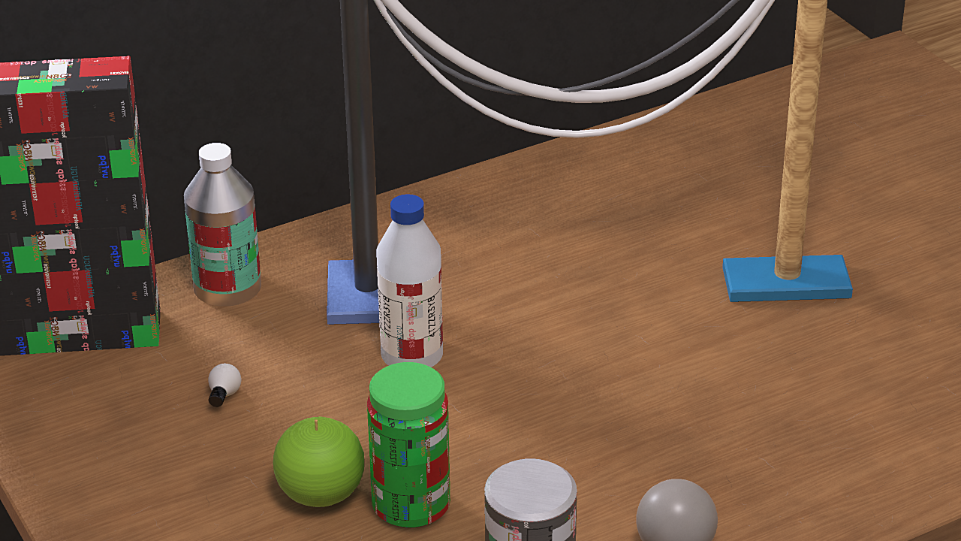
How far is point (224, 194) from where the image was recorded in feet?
6.754

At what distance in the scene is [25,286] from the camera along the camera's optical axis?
2.018m

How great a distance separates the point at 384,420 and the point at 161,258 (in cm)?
67.1

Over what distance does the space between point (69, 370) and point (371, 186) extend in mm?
331

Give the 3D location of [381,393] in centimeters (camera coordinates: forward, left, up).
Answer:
(180.1, 8.2, -10.1)

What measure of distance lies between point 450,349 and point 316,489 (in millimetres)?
267

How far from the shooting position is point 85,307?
2038mm

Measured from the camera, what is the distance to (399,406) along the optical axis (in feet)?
5.863

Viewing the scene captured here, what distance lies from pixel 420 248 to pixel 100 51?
46.5cm

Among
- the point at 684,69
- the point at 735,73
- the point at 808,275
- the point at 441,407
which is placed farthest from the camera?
the point at 735,73

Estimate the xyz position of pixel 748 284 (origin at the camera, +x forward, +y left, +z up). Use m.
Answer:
(2.120, -0.260, -0.014)

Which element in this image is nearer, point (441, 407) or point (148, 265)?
point (441, 407)

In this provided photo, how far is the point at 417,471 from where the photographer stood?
5.982ft

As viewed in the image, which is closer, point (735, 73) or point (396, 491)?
point (396, 491)

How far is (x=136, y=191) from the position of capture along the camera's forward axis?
196.7cm

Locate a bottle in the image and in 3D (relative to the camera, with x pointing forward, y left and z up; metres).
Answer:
(410, 287), at (1.981, 0.064, -0.015)

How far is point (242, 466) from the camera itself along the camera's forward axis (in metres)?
1.933

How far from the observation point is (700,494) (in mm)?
1806

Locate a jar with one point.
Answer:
[408, 444]
